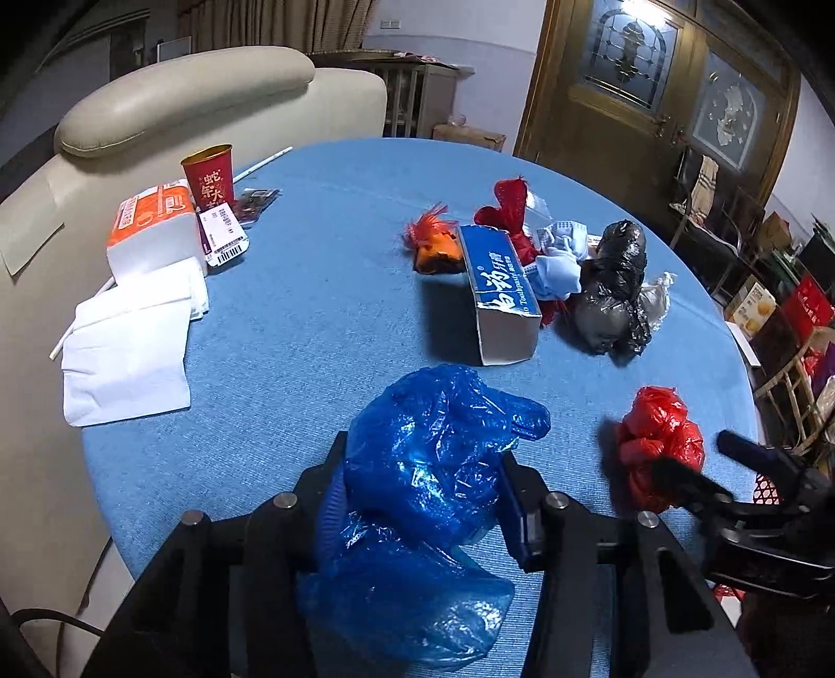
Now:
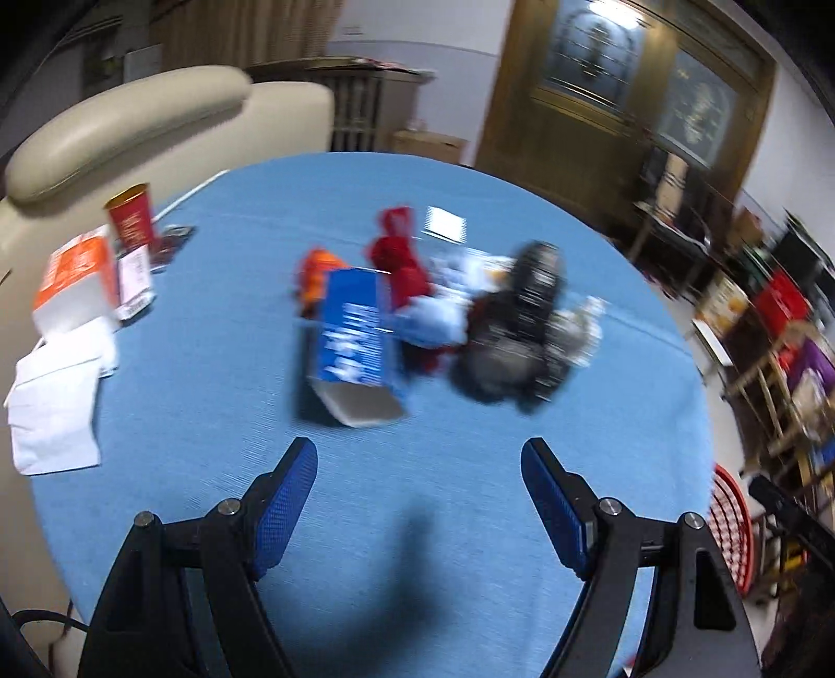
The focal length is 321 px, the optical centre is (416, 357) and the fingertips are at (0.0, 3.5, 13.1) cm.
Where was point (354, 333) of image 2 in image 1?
[505, 276]
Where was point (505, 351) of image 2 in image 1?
[611, 307]
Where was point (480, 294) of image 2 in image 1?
[583, 260]
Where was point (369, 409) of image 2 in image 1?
[510, 348]
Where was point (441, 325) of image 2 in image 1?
[568, 278]
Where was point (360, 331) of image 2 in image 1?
[509, 275]
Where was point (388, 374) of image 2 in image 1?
[536, 313]
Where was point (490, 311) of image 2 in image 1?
[593, 274]
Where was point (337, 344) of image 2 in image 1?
[496, 283]
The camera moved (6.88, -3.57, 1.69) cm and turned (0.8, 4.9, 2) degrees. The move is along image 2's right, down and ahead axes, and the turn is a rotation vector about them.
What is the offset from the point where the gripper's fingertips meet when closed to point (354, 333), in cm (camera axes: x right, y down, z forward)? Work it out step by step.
In image 1: (505, 276)
Lens distortion: small
Without the rotation = (505, 276) rotated by (-0.8, -4.9, -2) degrees = (473, 280)
Disparity in x = 473 − 354 = 119 px
Pixels from centre = 473 − 416 = 57 px
Depth = (focal length × move right − pixels from centre × move ahead) / disparity = (321 × 6.88 − 57 × 1.69) / 119 = (2208.48 − 96.33) / 119 = 2112.15 / 119 = 17.7 cm
Right of the camera = (x − centre x) × depth / focal length = (354 − 416) × 17.7 / 321 = -3.4 cm
Down from the camera = (y − centre y) × depth / focal length = (333 − 357) × 17.7 / 321 = -1.3 cm
Offset = (right, down, depth) − fingertips = (-3.4, -1.3, 17.7) − (0.0, 3.5, 13.1) = (-3.4, -4.8, 4.6) cm
Between the fingers? no
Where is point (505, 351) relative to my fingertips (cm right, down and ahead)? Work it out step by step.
In image 1: (611, 307)
Lens distortion: too large to triangulate
Estimated depth ≈ 20.4 cm
Right of the camera = (x − centre x) × depth / focal length = (505 − 416) × 20.4 / 321 = 5.7 cm
Down from the camera = (y − centre y) × depth / focal length = (351 − 357) × 20.4 / 321 = -0.4 cm
Offset = (right, down, depth) − fingertips = (5.7, -0.4, 20.4) − (0.0, 3.5, 13.1) = (5.7, -3.9, 7.3) cm
Between the fingers? no
